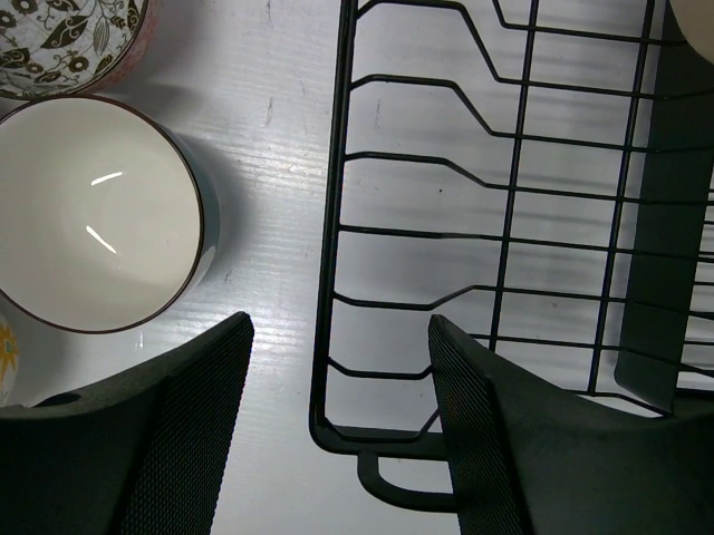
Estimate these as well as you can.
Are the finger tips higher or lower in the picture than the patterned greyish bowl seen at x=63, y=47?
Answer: The finger tips are lower in the picture.
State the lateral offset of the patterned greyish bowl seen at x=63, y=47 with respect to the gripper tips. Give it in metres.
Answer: Approximately 0.161 metres to the left.
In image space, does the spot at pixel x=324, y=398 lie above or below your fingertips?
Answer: The spot at pixel x=324, y=398 appears below the fingertips in the photo.
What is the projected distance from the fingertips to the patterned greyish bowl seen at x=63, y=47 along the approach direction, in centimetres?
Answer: Around 16.8 centimetres forward.
